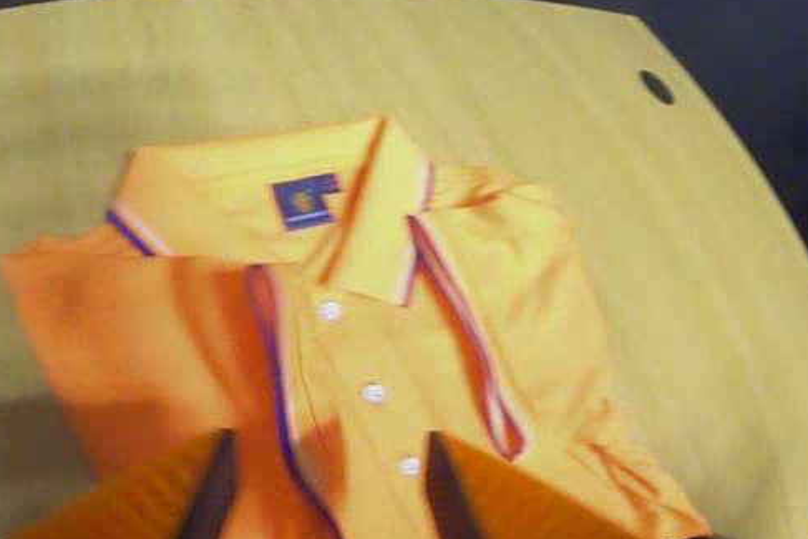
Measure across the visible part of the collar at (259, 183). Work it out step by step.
True span ≈ 15.9 cm
Opposite edges: (131, 158), (411, 214)
Span in the image = sqrt((411 - 131)^2 + (214 - 158)^2) = 286 px
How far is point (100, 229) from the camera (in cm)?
24.9
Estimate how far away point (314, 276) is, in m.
0.268
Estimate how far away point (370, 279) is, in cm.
27.2
